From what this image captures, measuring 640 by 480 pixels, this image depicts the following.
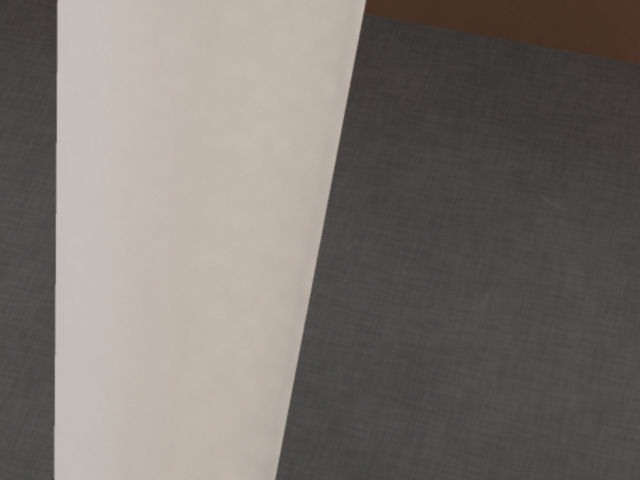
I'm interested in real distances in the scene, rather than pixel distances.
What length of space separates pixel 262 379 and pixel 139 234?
0.088 m

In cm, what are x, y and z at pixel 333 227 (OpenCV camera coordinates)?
(0.8, -0.7, 100.3)

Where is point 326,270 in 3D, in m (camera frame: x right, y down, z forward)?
(0.004, 0.018, 0.987)

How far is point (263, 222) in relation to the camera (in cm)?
46.8

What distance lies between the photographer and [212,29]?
40.7 cm

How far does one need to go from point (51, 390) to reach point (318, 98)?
1.781 ft

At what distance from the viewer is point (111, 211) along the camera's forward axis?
46.8cm

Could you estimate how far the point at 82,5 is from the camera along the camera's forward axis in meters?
0.422

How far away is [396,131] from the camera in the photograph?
1041 millimetres

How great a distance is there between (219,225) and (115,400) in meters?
0.095

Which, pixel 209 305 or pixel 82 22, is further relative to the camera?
pixel 209 305

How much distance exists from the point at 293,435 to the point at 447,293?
12.5 cm

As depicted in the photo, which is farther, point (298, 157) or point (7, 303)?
point (7, 303)

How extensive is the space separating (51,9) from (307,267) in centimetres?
64.0

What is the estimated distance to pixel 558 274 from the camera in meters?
0.978

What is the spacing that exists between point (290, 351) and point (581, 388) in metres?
0.425

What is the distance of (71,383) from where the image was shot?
0.547 meters

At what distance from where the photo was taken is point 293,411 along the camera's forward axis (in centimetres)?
93.7

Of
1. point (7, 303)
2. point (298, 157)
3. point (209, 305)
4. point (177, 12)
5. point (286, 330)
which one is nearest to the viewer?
point (177, 12)

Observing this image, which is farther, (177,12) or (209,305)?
(209,305)

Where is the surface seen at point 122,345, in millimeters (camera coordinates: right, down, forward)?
(-59, 32, 509)

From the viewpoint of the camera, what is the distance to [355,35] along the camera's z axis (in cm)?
45.0

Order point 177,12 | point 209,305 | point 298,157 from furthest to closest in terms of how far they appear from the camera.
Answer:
point 209,305, point 298,157, point 177,12
